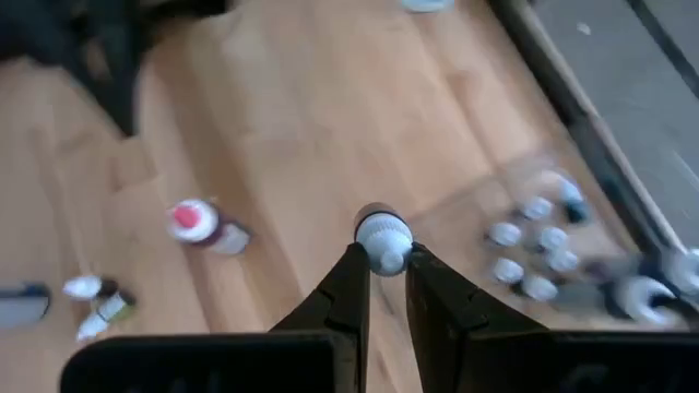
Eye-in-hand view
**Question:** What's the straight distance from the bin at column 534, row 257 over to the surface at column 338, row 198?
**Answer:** About 7.5 inches

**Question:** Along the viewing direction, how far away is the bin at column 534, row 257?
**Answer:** About 12.7 inches

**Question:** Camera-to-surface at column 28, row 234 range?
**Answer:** About 13.0 inches

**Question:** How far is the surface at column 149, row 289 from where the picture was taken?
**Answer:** About 12.6 inches

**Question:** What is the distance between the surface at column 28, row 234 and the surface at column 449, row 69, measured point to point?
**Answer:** About 18.0 inches

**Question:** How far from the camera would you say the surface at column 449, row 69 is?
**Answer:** About 15.5 inches

